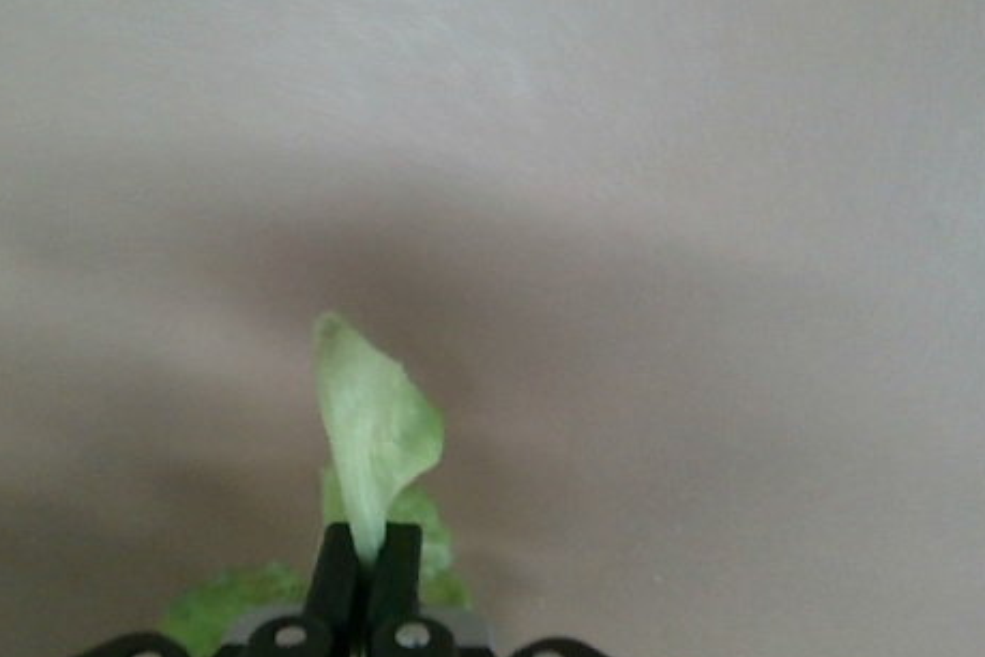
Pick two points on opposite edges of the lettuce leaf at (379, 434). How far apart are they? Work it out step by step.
Physical size ≈ 2.3 cm
Edges: (327, 439), (443, 428)
Size in the image = √((443 - 327)² + (439 - 428)²) = 117 px
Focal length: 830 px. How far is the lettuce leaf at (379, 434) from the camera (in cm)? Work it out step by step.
Depth = focal length × physical size / size in the image = 830 × 2.3 / 117 = 16.3 cm
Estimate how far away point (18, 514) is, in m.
0.238
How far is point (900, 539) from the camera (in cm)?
24.7
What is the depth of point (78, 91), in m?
0.219
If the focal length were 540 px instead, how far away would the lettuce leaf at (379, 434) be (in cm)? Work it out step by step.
Depth = focal length × physical size / size in the image = 540 × 2.3 / 117 = 10.6 cm
